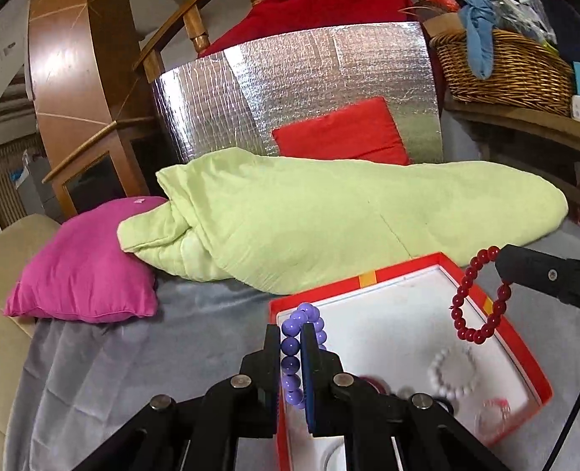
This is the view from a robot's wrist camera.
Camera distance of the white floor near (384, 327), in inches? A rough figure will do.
11
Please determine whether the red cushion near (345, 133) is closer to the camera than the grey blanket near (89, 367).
nope
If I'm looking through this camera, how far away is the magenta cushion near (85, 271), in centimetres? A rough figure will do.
37
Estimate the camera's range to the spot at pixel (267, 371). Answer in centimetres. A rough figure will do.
8
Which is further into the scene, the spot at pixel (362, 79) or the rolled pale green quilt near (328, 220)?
spot at pixel (362, 79)
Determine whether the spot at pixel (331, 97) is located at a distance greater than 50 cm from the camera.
yep
